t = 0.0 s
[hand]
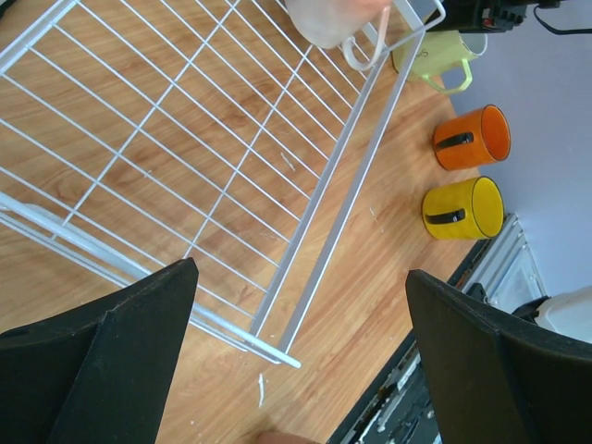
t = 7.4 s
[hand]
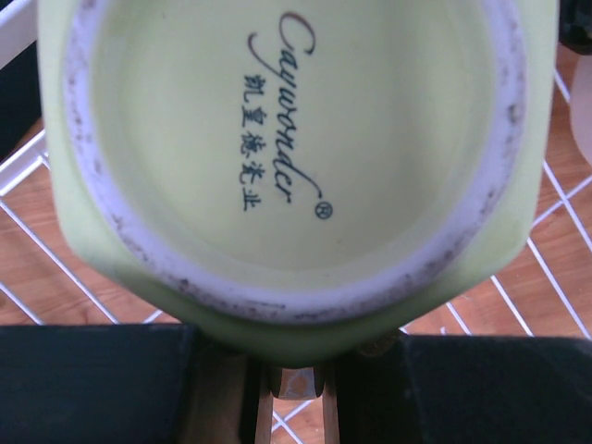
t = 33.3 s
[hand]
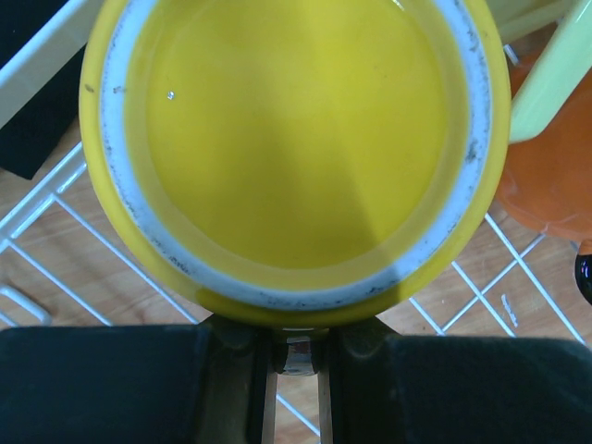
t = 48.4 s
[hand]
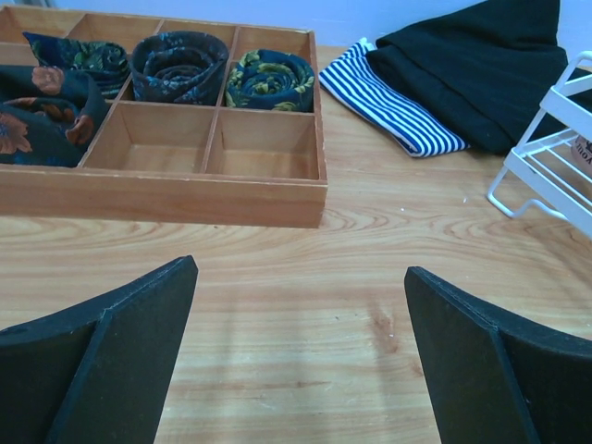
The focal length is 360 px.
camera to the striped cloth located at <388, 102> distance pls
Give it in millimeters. I'd estimate 407 mm.
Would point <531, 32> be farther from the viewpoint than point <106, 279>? yes
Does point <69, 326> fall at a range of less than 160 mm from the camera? yes
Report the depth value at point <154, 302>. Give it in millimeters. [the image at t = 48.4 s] It's 109 mm away.
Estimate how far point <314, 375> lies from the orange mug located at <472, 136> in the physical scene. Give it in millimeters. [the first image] I'd say 395 mm.
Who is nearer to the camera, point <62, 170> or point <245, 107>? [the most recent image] Point <62, 170> is nearer the lens.
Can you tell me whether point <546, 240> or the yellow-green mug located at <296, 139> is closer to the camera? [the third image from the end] Pretty sure it's the yellow-green mug located at <296, 139>.
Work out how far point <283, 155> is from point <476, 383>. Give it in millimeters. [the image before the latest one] The distance is about 48 mm.
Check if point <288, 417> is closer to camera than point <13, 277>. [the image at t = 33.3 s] no
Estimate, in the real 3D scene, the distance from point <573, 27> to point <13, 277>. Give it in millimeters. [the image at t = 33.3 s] It's about 258 mm.
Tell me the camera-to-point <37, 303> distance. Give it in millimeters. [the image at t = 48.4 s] Depth: 234 mm.
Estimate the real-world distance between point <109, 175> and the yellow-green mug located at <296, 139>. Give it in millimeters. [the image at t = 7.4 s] Just about 31 mm.
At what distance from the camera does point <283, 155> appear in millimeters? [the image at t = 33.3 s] I'd estimate 67 mm.
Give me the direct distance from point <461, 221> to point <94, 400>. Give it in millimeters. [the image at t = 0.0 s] It comes to 495 mm.
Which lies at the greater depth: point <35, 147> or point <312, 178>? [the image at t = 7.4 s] Point <35, 147> sits farther back.
